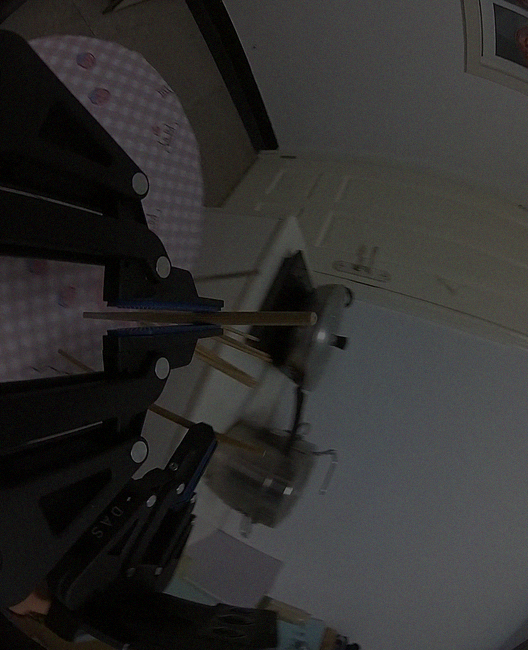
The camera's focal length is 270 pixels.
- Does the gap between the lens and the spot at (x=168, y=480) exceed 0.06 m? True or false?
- True
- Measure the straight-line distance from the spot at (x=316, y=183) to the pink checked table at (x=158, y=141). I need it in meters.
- About 1.23 m
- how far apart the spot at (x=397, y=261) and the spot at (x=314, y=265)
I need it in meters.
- About 0.36 m
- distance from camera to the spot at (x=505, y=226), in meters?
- About 0.90 m
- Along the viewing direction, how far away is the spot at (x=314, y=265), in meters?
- About 1.14 m
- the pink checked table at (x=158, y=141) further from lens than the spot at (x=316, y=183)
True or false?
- False
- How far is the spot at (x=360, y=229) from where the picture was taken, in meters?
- About 1.15 m
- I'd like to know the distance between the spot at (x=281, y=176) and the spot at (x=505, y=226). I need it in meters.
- About 1.33 m
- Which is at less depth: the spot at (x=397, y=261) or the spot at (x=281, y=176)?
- The spot at (x=397, y=261)
